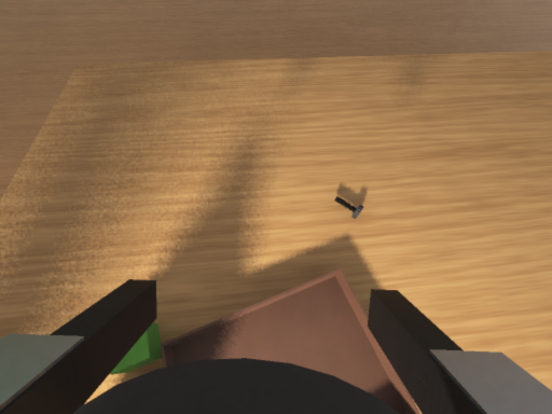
Of the tray at [302, 337] and the bolt at [349, 207], which is a longer way from the camera? Reply in plain English.
=> The bolt is the farther one.
Determine the distance from the tray at [302, 337] to the bolt at [349, 207]. Reply in plain English.
=> My estimate is 16.2 cm.
need distance the cube at [141, 352] to the surface at [542, 272]
Reply in plain English.
=> Roughly 43.9 cm in a straight line.
please estimate depth for the cube at [141, 352]
Reply in plain English.
=> I'd estimate 20.5 cm.
camera to the surface at [542, 272] distance pls
Reply in plain English.
=> 28.3 cm.
How far is the surface at [252, 345] from where the picture was taken? Reply in plain English.
=> Somewhere near 23.4 cm.
